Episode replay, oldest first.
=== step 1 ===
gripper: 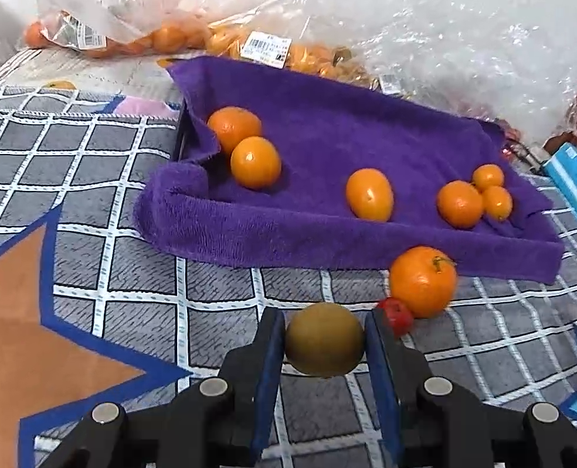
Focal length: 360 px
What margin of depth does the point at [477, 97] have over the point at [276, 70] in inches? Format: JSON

{"value_in": 3.1}

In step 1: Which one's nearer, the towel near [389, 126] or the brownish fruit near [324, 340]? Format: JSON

{"value": "brownish fruit"}

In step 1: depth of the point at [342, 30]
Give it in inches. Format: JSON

{"value_in": 15.8}

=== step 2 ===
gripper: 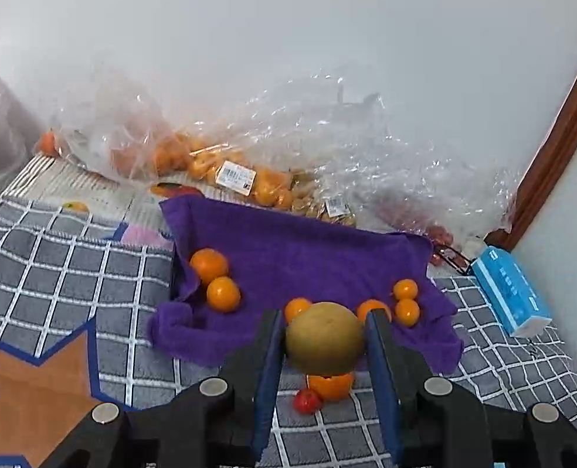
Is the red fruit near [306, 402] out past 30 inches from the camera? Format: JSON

{"value": false}

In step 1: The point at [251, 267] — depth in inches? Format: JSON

{"value_in": 7.9}

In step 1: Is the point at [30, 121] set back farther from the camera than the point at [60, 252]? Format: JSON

{"value": true}

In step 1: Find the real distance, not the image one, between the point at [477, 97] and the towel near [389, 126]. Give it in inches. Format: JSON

{"value_in": 6.1}

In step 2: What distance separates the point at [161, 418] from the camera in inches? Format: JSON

{"value_in": 2.9}

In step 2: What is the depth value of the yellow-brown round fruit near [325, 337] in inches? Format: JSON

{"value_in": 4.3}

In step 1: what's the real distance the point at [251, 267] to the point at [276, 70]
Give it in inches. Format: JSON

{"value_in": 8.5}

